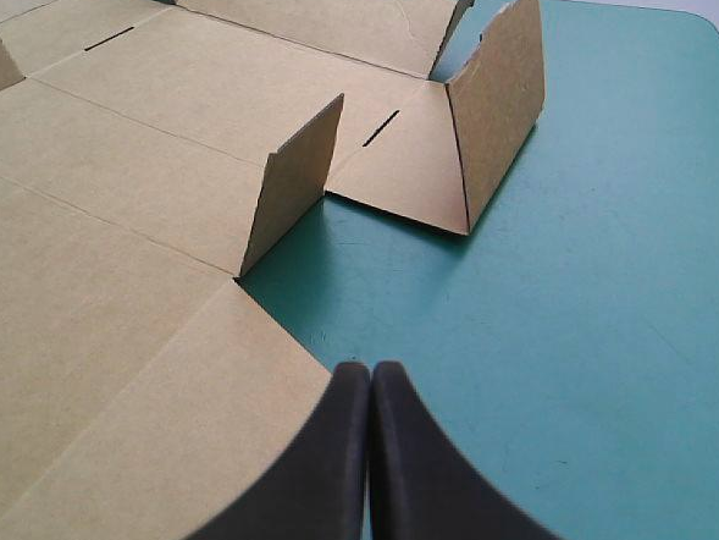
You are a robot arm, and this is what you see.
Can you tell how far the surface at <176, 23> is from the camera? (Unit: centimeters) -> 55.8 centimetres
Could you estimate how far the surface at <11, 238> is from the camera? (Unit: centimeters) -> 35.3 centimetres
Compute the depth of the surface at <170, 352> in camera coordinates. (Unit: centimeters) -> 30.7 centimetres
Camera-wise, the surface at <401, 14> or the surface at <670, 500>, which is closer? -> the surface at <670, 500>
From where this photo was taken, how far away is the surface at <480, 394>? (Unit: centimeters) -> 30.5 centimetres
